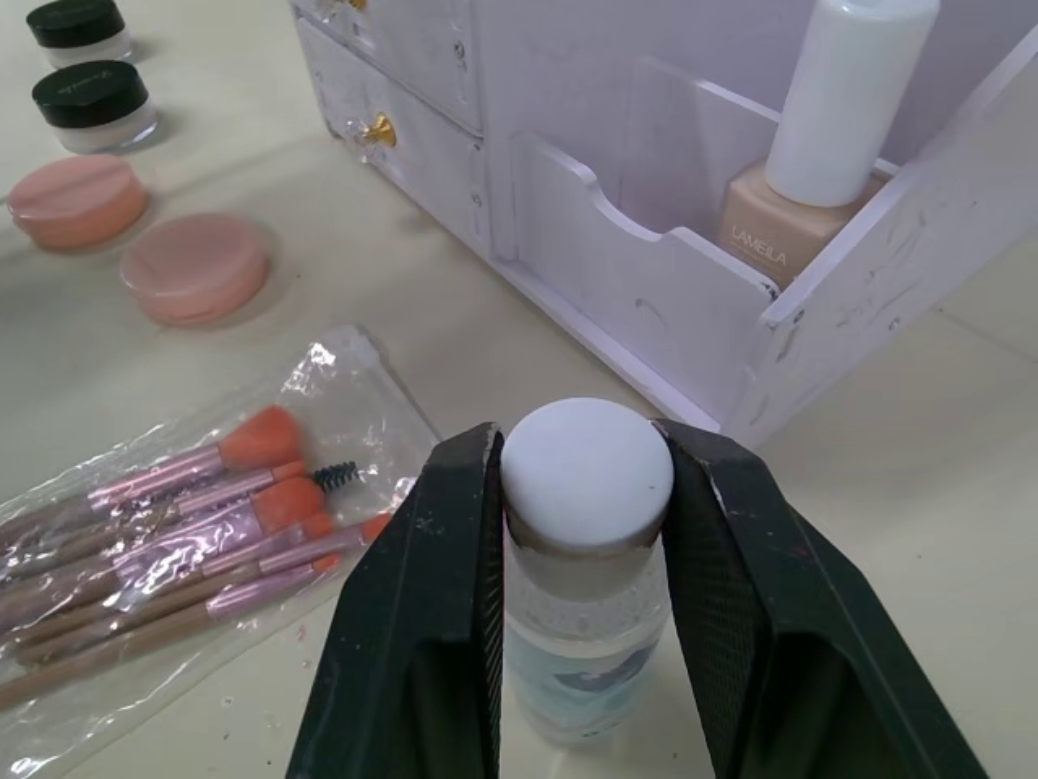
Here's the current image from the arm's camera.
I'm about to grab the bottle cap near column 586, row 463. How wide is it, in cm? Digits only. 2.1
